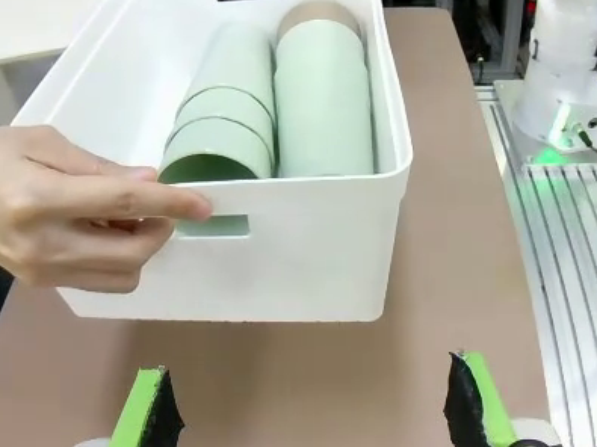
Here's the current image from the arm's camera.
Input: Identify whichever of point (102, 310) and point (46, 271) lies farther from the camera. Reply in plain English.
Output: Point (102, 310) sits farther back.
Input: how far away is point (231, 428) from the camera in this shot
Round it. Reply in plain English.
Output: I'd estimate 19 in.
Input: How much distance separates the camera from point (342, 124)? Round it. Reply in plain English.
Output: 16 in.
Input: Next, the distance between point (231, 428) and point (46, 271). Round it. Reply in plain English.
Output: Around 12 in, point to point.
